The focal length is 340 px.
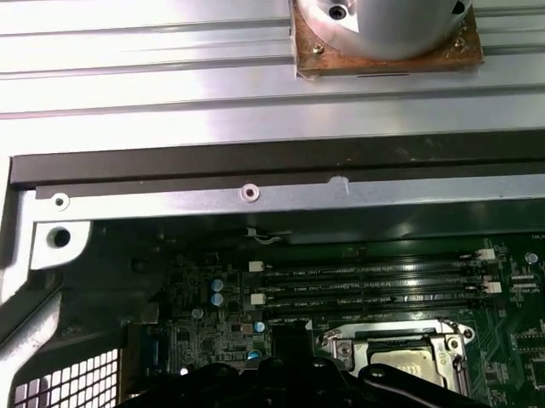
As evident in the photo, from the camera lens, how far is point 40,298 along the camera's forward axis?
0.316 feet

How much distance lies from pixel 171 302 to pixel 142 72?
197 millimetres

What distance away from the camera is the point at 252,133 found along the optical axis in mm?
276

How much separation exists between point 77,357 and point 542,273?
281 millimetres

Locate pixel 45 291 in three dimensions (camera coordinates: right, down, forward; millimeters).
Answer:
(-65, 24, 97)

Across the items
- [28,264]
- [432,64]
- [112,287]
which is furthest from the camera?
[432,64]

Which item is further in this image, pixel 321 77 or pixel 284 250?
pixel 321 77

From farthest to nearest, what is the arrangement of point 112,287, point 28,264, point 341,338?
point 341,338 → point 112,287 → point 28,264

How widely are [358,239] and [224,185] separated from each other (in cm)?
16.2

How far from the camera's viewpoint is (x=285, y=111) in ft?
0.919

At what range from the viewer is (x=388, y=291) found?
22.3 centimetres

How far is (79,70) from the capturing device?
0.954 feet

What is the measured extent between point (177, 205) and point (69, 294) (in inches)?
2.00

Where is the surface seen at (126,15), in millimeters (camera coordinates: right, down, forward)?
(-131, -174, 303)

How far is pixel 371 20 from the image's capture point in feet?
0.817

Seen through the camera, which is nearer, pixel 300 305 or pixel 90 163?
pixel 90 163

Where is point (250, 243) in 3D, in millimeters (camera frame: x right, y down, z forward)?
(-13, 23, 221)

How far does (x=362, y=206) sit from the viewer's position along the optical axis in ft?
0.283

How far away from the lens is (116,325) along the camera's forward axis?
0.498 feet

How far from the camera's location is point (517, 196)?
8.6 cm

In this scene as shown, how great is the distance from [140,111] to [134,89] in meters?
0.022

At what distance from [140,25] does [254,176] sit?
0.286 m

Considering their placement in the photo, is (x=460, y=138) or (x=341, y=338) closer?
(x=460, y=138)
